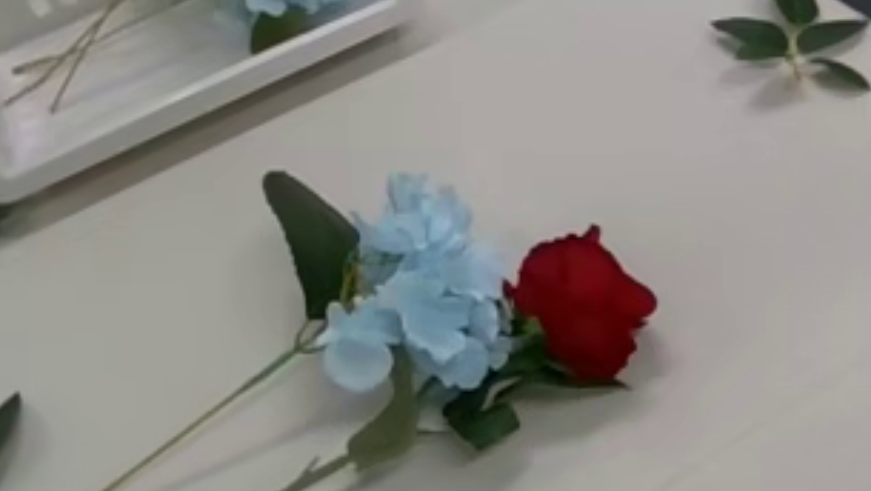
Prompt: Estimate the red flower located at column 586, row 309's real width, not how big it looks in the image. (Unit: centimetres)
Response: I'd say 5.4 cm.

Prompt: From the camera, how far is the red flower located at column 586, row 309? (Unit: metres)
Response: Depth: 0.588 m.

